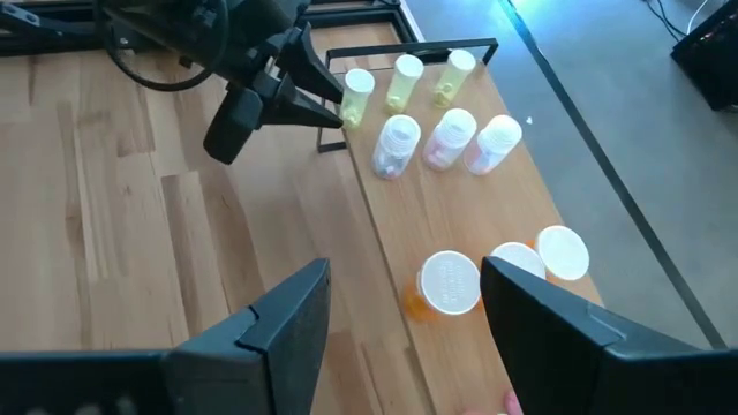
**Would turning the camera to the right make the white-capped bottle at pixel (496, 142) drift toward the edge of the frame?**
no

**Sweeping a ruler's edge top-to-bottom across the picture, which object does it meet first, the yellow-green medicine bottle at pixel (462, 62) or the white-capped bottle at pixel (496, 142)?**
the yellow-green medicine bottle

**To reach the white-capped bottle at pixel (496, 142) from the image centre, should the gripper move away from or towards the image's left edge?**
away from

